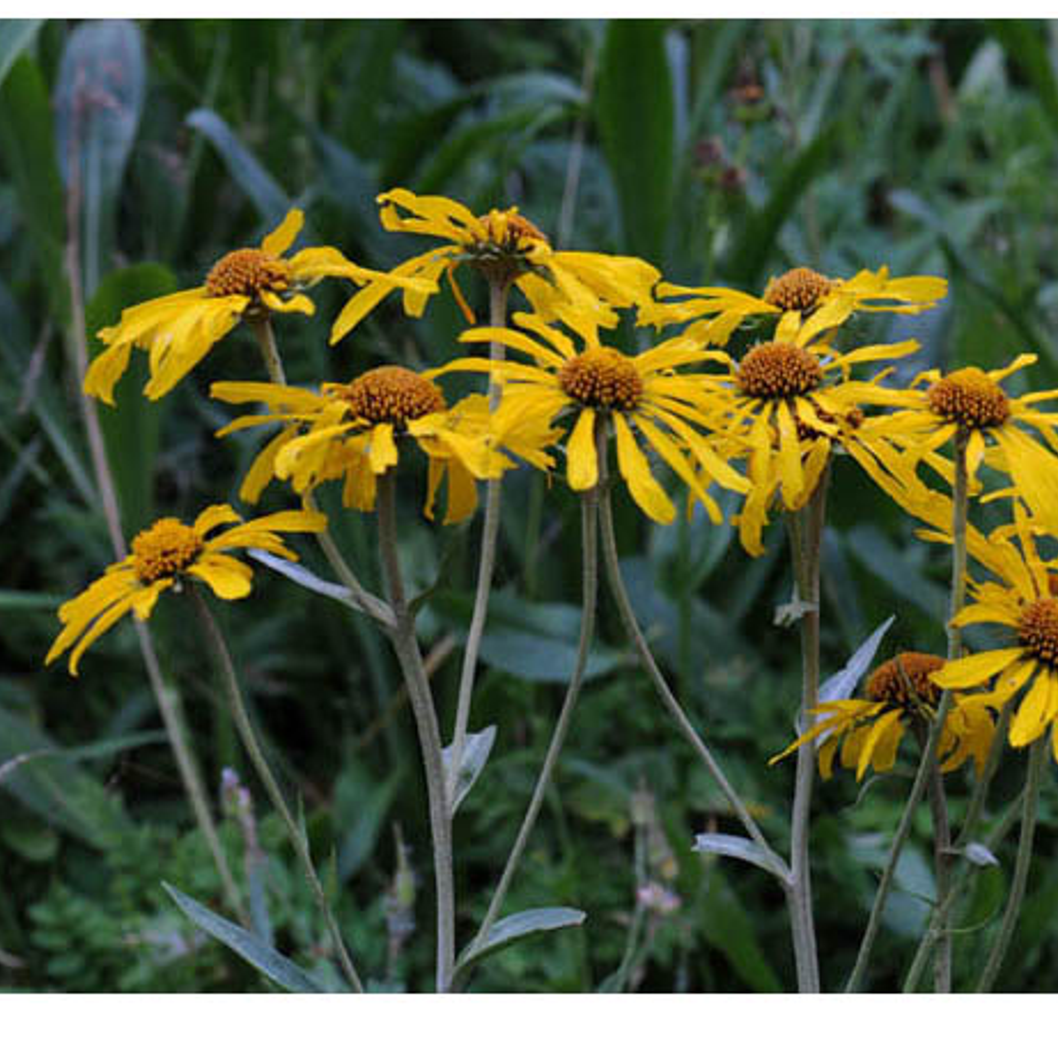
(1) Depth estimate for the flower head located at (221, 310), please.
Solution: About 455 millimetres from the camera.
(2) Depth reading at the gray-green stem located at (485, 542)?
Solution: That's 469 millimetres.
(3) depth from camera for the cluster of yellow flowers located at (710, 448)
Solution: The camera is 445 millimetres from the cluster of yellow flowers located at (710, 448).
